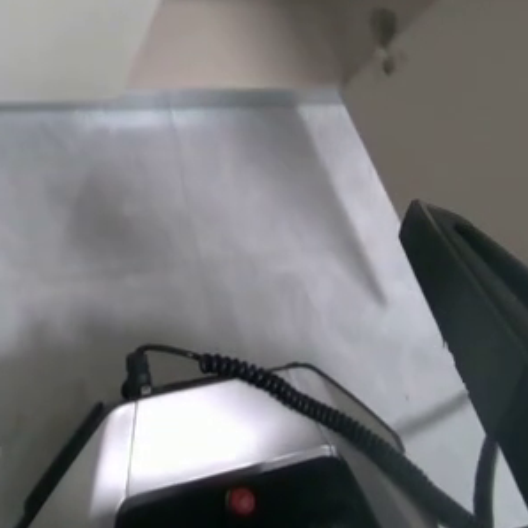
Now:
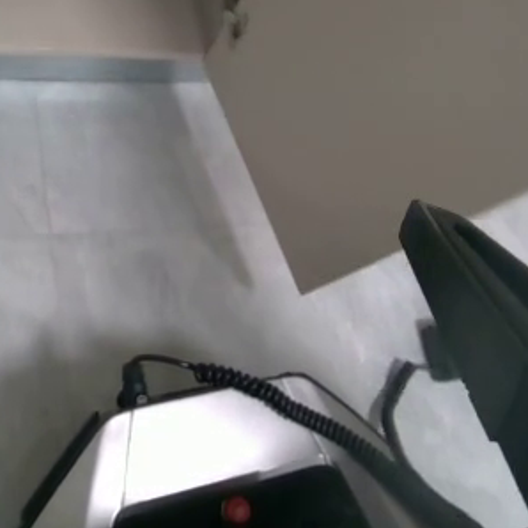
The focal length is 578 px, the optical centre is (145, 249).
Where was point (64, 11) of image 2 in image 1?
[214, 44]
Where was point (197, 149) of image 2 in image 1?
[323, 172]
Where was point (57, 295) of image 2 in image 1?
[210, 319]
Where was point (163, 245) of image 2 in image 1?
[300, 267]
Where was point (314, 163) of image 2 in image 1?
[479, 199]
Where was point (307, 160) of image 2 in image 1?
[470, 195]
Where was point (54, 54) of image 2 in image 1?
[211, 88]
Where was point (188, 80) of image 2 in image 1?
[311, 103]
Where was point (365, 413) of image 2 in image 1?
hidden
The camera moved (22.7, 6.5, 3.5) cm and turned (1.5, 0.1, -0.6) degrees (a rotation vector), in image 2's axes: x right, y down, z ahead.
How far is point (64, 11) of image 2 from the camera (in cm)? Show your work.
Match in image 1: (214, 44)
Lens distortion: small
Corrected for the turn = (214, 44) rotated by (-1.5, -0.1, 0.6) degrees = (214, 62)
Shift in x = 214 - 64 = 150 px
Pixels from centre = 214 - 145 = 69 px
Depth = (focal length * move right - pixels from centre * move ahead) / shift = (578 * 22.7 - 69 * 3.5) / 150 = (13120.6 - 241.5) / 150 = 12879.1 / 150 = 85.9 cm
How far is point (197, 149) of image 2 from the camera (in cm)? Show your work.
Match in image 1: (323, 172)
Lens distortion: small
Corrected for the turn = (323, 172) rotated by (-1.5, -0.1, 0.6) degrees = (322, 189)
Shift in x = 322 - 197 = 125 px
Pixels from centre = 322 - 145 = 177 px
Depth = (focal length * move right - pixels from centre * move ahead) / shift = (578 * 22.7 - 177 * 3.5) / 125 = (13120.6 - 619.5) / 125 = 12501.1 / 125 = 100.0 cm
